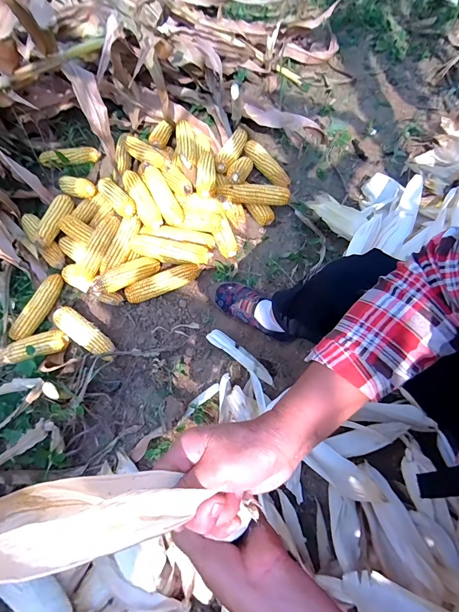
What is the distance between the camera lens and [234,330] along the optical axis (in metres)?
0.83

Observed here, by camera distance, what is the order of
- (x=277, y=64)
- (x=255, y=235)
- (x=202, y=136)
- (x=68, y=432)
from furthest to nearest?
(x=277, y=64) → (x=202, y=136) → (x=255, y=235) → (x=68, y=432)

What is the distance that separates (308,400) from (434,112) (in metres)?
1.26

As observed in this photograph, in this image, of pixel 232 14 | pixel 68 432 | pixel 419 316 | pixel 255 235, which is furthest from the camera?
pixel 232 14

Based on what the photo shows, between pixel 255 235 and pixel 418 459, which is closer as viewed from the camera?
pixel 418 459

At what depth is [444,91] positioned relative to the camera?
1110mm

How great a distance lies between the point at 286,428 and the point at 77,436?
0.60m

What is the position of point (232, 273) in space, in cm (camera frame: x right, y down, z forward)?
(0.7, -8.7, 87.5)

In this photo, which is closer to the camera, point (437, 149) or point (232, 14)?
point (437, 149)

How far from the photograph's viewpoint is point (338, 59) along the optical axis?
122.0 cm

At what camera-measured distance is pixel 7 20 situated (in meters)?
0.77

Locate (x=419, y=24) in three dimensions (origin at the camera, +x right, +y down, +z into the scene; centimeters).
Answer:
(74.2, -110.3, 126.5)

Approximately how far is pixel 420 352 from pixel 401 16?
1716mm

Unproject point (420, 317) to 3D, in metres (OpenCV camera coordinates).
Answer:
(0.166, 0.010, 0.290)

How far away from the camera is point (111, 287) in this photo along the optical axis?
0.82 m

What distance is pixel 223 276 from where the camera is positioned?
2.877 feet

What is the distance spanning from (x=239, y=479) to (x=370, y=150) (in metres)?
1.10

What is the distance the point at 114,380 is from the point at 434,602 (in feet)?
2.29

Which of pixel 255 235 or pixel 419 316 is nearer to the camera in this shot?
pixel 419 316

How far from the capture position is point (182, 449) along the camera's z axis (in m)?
0.27

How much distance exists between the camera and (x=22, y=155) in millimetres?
1033

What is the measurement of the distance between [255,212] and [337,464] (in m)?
0.64

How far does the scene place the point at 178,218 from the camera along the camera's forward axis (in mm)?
839
